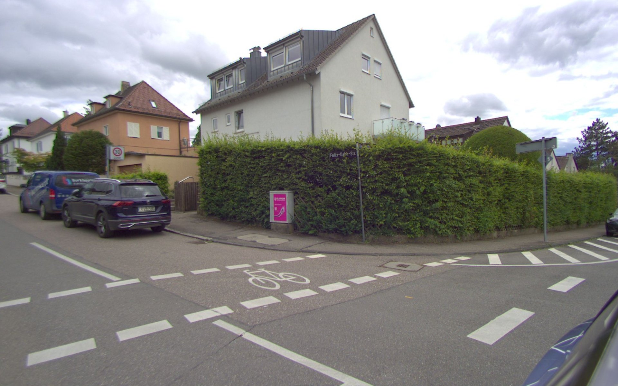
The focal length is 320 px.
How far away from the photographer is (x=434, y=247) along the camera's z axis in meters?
9.13

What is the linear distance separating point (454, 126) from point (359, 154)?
4106 cm

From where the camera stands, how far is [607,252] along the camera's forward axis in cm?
949

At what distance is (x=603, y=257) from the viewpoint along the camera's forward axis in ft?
27.8

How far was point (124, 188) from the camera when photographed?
30.4 ft

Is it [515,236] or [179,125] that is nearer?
[515,236]

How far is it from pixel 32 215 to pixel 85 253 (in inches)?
367

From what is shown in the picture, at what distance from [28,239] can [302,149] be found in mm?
7930

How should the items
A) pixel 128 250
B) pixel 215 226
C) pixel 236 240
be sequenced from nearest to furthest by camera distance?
pixel 128 250
pixel 236 240
pixel 215 226

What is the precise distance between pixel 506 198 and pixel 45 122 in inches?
3007

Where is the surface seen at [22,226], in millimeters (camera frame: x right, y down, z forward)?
(-9556, 1219, 10803)

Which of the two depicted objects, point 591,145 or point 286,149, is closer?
point 286,149

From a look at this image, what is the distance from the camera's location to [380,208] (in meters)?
9.46

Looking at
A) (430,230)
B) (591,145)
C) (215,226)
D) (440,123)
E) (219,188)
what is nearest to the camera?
(430,230)

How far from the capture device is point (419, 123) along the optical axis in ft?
71.6

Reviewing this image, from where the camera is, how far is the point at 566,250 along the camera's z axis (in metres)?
9.53

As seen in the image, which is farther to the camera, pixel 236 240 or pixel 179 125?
pixel 179 125

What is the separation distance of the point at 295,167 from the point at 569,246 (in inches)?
367

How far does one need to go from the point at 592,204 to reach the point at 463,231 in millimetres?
14071

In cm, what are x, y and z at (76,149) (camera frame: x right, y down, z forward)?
(-1932, -326, 2697)

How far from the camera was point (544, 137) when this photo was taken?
11807 millimetres

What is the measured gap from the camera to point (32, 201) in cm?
1339

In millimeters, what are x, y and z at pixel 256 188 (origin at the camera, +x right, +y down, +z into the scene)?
(-1660, -20, 10965)
